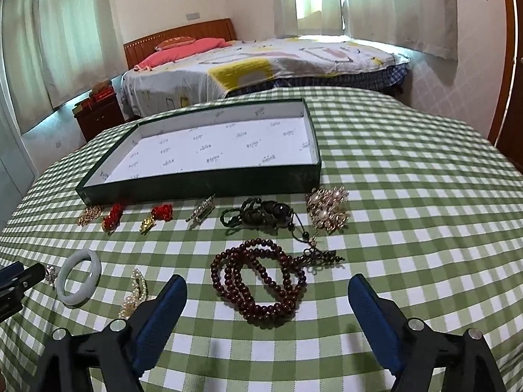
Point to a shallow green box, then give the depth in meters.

column 200, row 188, 0.237 m

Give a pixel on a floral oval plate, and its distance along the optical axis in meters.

no floral oval plate in this image

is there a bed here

yep

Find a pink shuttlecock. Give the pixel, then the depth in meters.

pink shuttlecock not found

